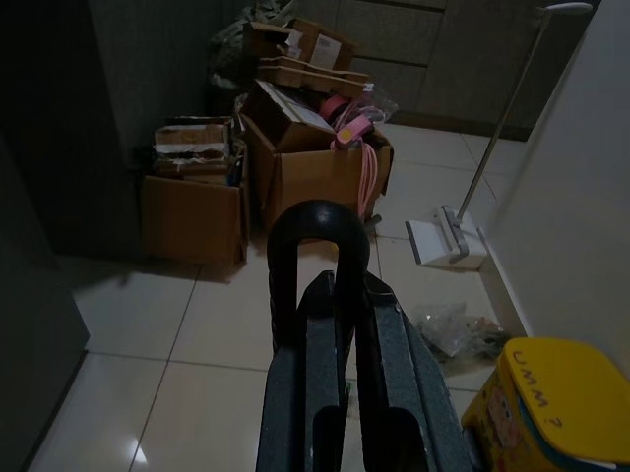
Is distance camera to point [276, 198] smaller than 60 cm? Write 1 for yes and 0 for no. 0
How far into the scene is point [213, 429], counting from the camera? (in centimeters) 84.2 cm.
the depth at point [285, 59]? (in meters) 1.125 m.
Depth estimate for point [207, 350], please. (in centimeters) 97.3 cm.
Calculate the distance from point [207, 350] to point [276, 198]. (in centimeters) 44.8 cm.
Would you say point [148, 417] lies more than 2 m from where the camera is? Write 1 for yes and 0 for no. 0
